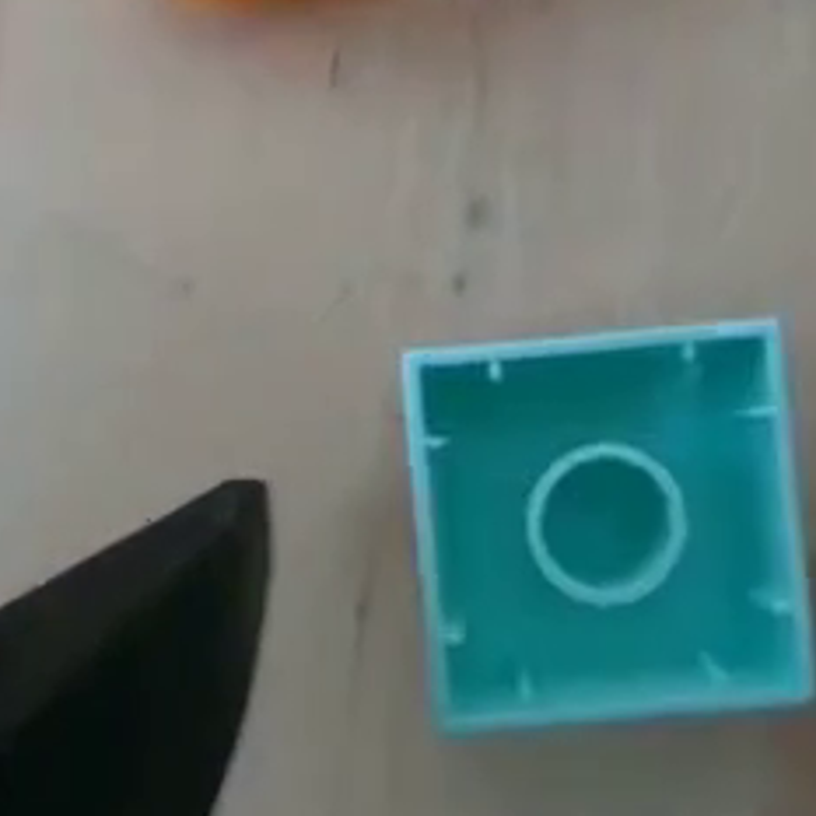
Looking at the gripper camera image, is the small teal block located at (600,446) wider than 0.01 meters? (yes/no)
yes
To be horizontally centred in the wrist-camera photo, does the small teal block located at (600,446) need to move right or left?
left
